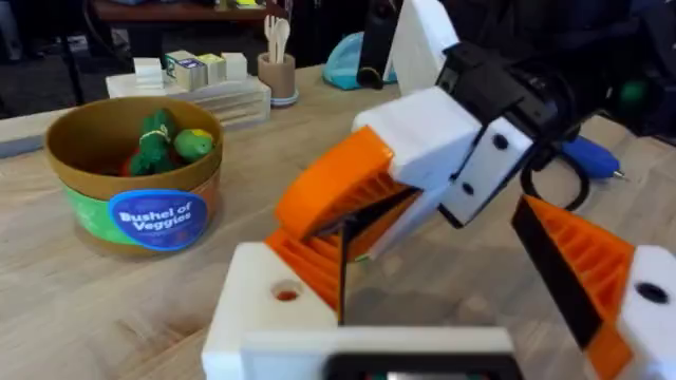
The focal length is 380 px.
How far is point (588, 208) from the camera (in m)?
0.54
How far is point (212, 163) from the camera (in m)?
0.33
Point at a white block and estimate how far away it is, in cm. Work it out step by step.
Position in the image: (236, 59)
Edge pixels: (235, 53), (235, 79)
Apparent span = 79 - 53 = 26 px
Real span ≈ 3.7 cm
Depth = focal length * real span / apparent span = 380 * 3.7 / 26 = 54.1 cm
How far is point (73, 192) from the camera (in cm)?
29.4
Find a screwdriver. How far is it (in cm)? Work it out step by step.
Position in the image: (599, 164)
Edge pixels: (585, 170), (605, 150)
Apparent span = sqrt((605 - 585)^2 + (170 - 150)^2) = 28 px
Real span ≈ 4.2 cm
Depth = focal length * real span / apparent span = 380 * 4.2 / 28 = 57.0 cm
